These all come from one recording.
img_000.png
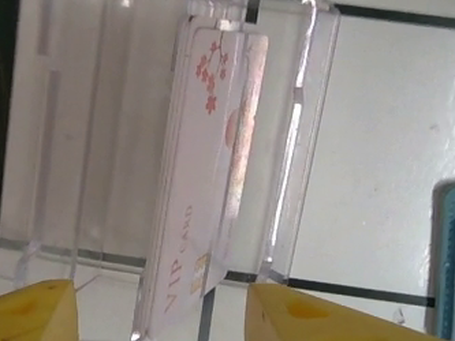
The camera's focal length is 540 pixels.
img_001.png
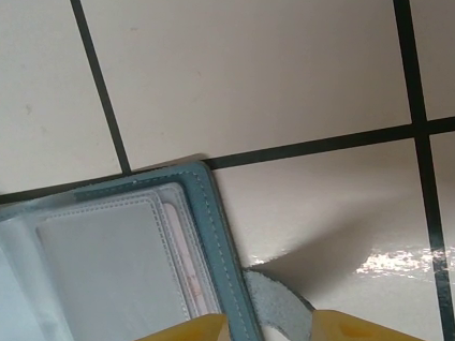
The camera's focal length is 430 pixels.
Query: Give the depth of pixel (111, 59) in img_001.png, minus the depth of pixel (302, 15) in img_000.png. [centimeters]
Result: -3.5cm.
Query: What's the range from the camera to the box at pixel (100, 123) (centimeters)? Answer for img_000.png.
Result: 18.7cm.
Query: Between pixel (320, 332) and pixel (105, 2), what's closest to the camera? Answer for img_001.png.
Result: Pixel (320, 332).
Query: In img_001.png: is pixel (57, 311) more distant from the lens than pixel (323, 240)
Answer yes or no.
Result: Yes.
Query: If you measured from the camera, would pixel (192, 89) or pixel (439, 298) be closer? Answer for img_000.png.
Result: Pixel (192, 89).
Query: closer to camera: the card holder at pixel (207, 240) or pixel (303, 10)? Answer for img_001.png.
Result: Pixel (303, 10).
